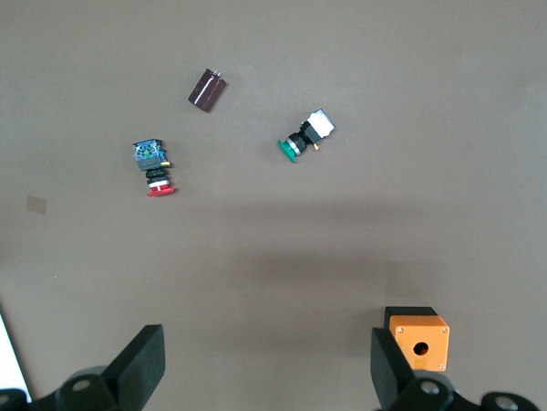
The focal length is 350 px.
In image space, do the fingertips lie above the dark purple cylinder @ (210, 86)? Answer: no
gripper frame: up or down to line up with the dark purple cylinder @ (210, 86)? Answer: up
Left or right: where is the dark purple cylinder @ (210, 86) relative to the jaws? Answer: left
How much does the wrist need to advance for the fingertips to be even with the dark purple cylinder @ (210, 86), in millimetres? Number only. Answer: 341
